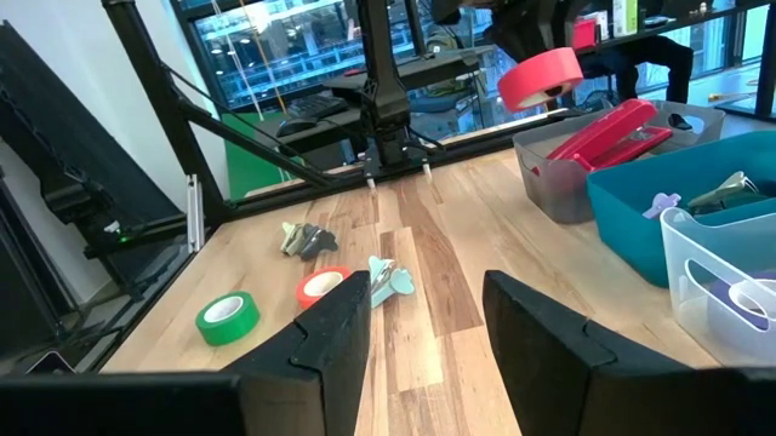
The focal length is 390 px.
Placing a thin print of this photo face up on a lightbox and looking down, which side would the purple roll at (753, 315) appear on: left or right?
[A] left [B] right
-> B
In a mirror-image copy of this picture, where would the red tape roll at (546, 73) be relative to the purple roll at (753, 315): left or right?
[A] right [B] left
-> A
